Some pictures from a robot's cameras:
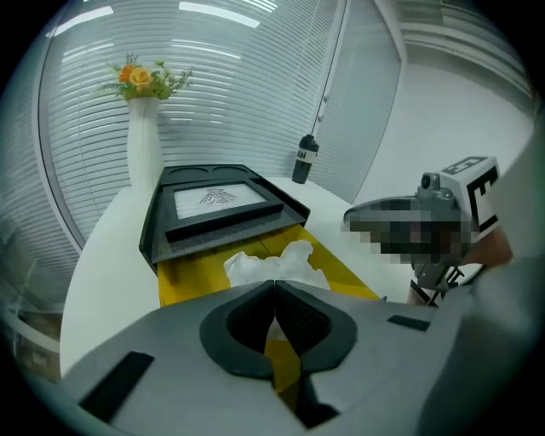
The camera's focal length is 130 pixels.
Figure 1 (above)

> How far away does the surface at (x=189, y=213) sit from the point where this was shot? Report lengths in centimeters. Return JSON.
{"estimate_cm": 13.1}
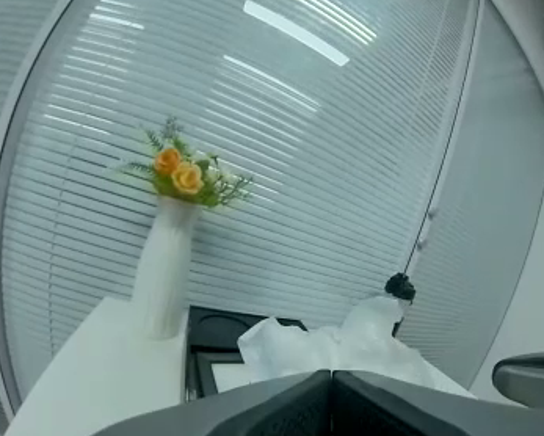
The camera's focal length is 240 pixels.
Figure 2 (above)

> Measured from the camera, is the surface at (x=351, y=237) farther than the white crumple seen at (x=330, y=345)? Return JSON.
{"estimate": true}
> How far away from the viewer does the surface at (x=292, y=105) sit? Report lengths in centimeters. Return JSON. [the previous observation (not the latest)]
{"estimate_cm": 43.0}
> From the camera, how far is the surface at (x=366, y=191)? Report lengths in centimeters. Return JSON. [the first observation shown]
{"estimate_cm": 124.6}
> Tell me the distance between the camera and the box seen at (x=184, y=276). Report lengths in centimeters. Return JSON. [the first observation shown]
{"estimate_cm": 13.1}
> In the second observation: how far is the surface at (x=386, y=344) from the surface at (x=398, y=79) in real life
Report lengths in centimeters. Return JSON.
{"estimate_cm": 74.1}
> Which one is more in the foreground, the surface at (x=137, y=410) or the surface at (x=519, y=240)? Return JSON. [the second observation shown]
{"estimate": "surface at (x=137, y=410)"}
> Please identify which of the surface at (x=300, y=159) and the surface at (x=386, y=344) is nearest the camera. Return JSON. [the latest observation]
{"estimate": "surface at (x=386, y=344)"}
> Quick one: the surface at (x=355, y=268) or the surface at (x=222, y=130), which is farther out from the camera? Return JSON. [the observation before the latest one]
{"estimate": "surface at (x=222, y=130)"}
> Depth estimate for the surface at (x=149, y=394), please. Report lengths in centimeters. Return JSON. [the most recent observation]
{"estimate_cm": 24.1}
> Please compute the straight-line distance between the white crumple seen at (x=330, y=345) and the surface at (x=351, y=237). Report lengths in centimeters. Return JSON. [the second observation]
{"estimate_cm": 52.3}
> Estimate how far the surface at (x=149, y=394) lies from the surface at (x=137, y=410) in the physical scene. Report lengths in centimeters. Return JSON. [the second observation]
{"estimate_cm": 3.1}
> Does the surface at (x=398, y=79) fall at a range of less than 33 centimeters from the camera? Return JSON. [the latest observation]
{"estimate": false}
